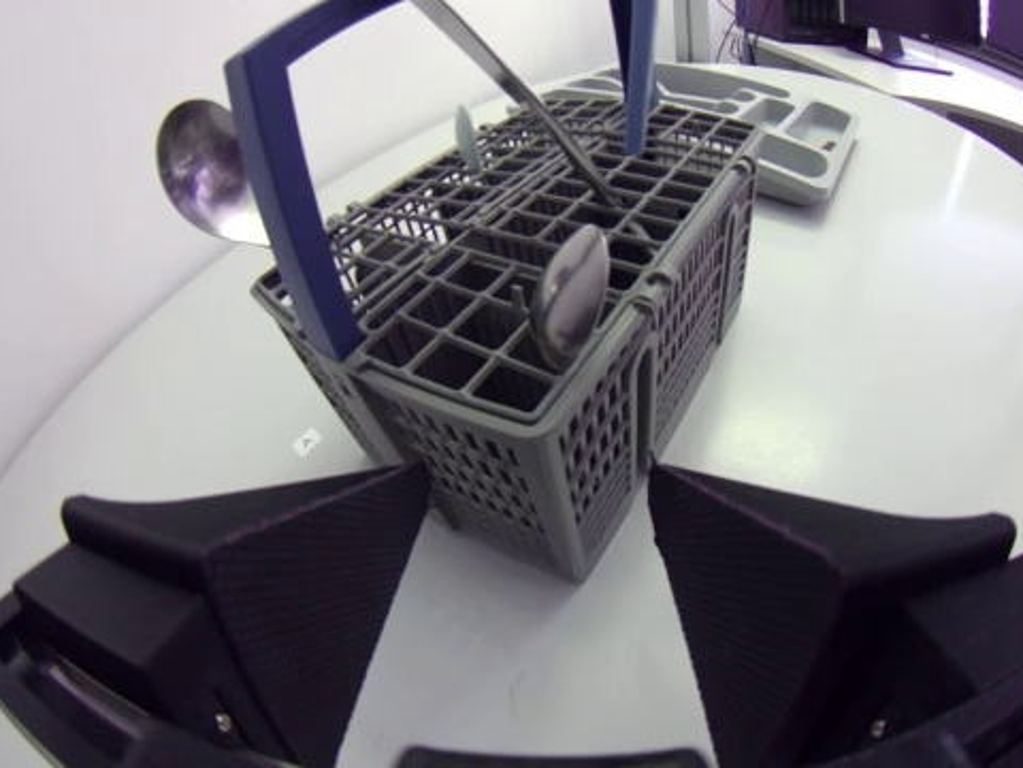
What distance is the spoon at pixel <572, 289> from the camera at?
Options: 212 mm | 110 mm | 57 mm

110 mm

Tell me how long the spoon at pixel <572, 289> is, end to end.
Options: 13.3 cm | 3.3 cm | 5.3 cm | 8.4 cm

3.3 cm

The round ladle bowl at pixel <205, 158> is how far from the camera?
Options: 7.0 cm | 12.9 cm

12.9 cm

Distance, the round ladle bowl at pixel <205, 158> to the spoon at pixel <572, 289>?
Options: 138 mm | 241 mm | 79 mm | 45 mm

138 mm

